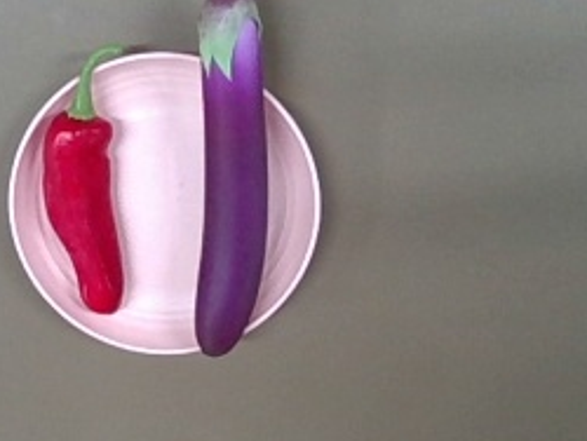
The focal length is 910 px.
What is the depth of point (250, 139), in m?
0.523
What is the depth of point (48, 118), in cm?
57.3
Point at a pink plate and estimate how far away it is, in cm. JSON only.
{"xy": [151, 90], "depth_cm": 58.3}
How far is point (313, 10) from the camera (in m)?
0.573
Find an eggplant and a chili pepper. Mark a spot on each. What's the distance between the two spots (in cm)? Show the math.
Eggplant: at (233, 242), depth: about 54.2 cm
Chili pepper: at (76, 148), depth: about 55.4 cm
Difference across the image: about 11.0 cm
Depth difference = 55.4 - 54.2 = 1.2 cm
Straight-line distance = sqrt(difference across the image^2 + depth difference^2) = sqrt(11.0^2 + 1.2^2) = 11.1 cm
